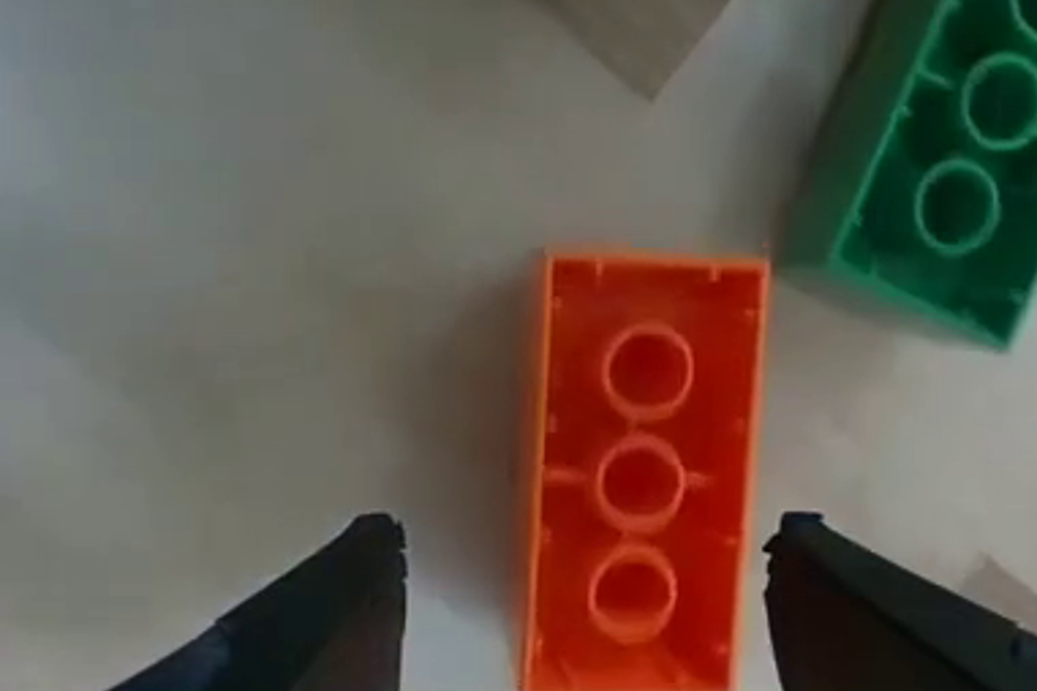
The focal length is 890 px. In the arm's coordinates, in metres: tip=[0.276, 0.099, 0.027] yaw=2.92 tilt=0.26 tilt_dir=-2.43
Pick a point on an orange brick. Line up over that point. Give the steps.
Orange brick: at (643, 474)
Spot straight below the gripper: (563, 517)
Offset right in the picture ≈ 0.011 m
Offset up in the picture ≈ 0.006 m
Picture right, in the arm's axes = (cos(yaw), sin(yaw)) = (cos(2.92), sin(2.92)) = (-0.976, 0.220)
Picture up, in the arm's axes = (-sin(yaw), cos(yaw)) = (-0.220, -0.976)
Move = offset right × picture right + offset up × picture up = 0.011 × (-0.976, 0.220) + 0.006 × (-0.220, -0.976) = (-0.012, -0.003) m
Goal = tip + move = (0.276, 0.099) + (-0.012, -0.003) = (0.264, 0.096) m
Length of the move = √((-0.012)² + (-0.003)²) = 0.012 m
Already lined up (within 0.02 m)? 0.012 < 0.02, so yes
